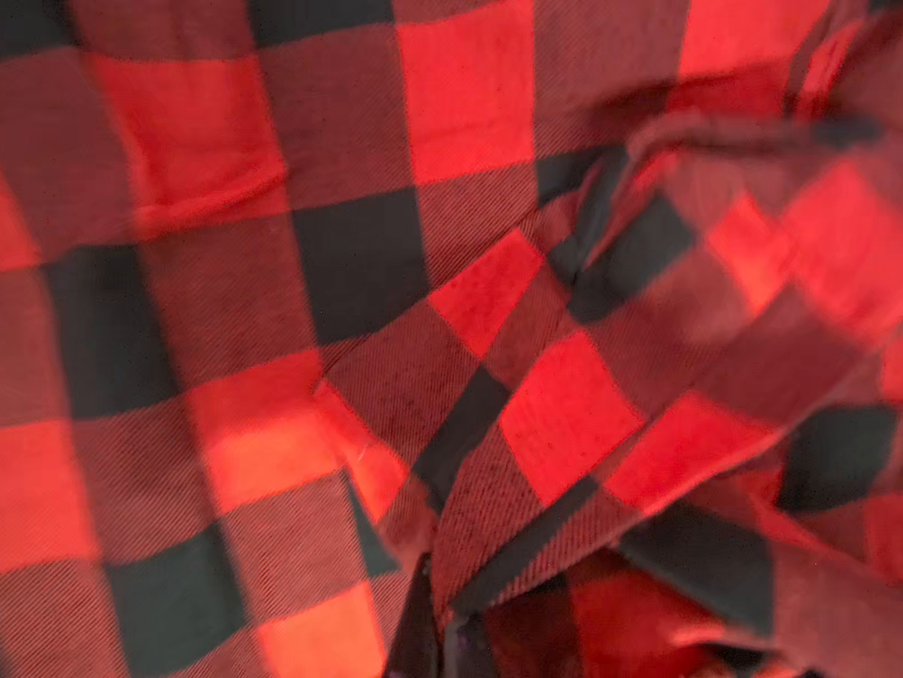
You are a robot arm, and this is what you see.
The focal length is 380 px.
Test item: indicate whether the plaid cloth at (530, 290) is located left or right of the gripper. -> right
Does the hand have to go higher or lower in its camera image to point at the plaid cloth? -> up
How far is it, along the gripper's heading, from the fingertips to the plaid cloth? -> 4.9 cm
